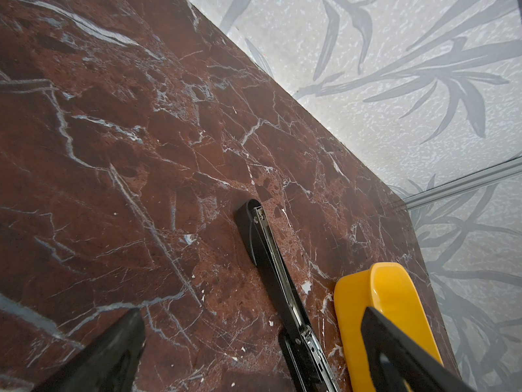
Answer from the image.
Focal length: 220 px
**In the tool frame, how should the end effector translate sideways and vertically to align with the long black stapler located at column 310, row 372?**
right by 6.0 centimetres, then down by 16.0 centimetres

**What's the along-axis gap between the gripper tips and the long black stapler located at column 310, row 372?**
6.1 centimetres

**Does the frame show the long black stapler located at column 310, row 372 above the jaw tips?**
no

